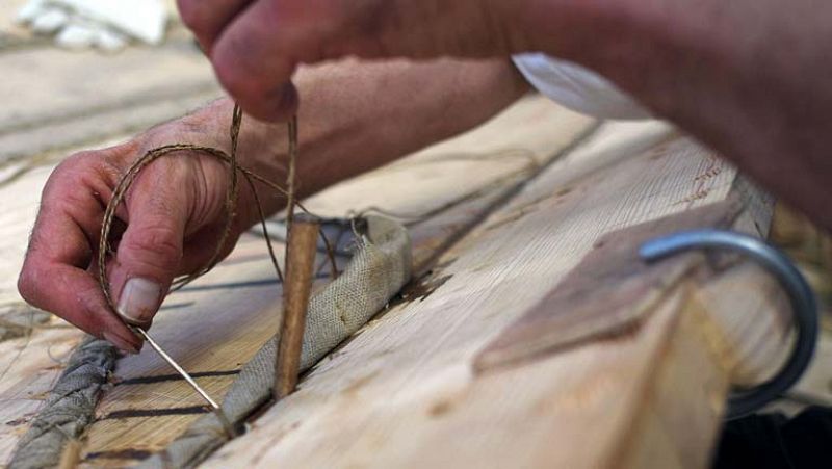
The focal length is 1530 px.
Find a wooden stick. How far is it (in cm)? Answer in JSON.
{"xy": [295, 301], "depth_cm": 73.1}
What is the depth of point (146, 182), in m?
0.868
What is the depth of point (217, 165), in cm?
91.0
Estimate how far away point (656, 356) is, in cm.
55.6
